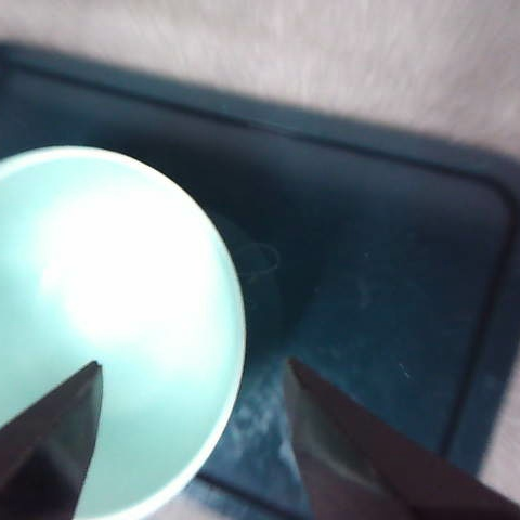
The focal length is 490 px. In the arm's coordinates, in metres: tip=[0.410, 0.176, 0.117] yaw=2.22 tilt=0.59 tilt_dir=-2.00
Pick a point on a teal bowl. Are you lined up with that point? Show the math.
Teal bowl: at (68, 326)
Where the gripper would land: (227, 365)
Offset right in the image ≈ -0.076 m
Offset up in the image ≈ 0.012 m
Image right, in the arm's axes = (cos(yaw), sin(yaw)) = (cos(2.22), sin(2.22)) = (-0.605, 0.797)
Image up, in the arm's axes = (-sin(yaw), cos(yaw)) = (-0.797, -0.605)
Move = offset right × image right + offset up × image up = -0.076 × (-0.605, 0.797) + 0.012 × (-0.797, -0.605) = (0.036, -0.068) m
Goal = tip + move = (0.410, 0.176) + (0.036, -0.068) = (0.446, 0.108) m
Length of the move = √(0.036² + (-0.068)²) = 0.077 m
Lined up (within 0.02 m)? 0.077 ≥ 0.02, so no
